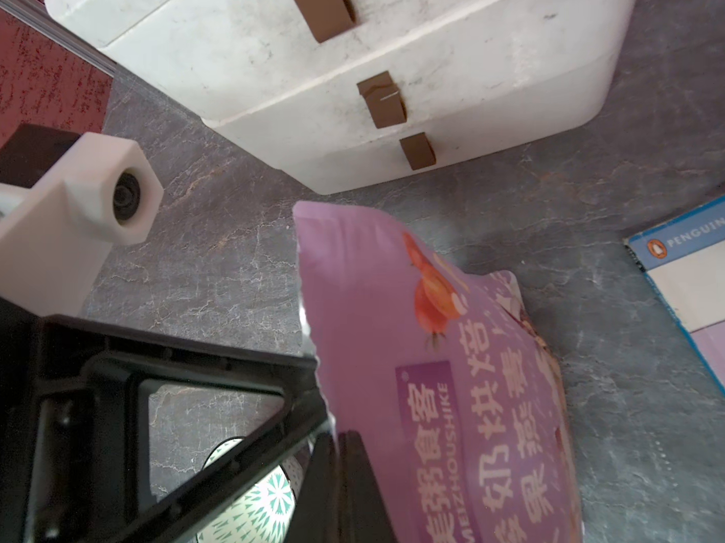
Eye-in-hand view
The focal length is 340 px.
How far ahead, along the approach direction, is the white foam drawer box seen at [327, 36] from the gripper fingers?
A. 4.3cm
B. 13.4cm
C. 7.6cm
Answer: B
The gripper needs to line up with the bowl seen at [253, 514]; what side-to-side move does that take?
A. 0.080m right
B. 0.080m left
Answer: B
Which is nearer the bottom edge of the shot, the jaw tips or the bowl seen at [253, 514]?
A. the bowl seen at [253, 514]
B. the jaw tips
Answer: A
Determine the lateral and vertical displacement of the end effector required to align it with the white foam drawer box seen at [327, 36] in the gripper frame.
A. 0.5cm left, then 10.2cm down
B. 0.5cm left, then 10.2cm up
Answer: B
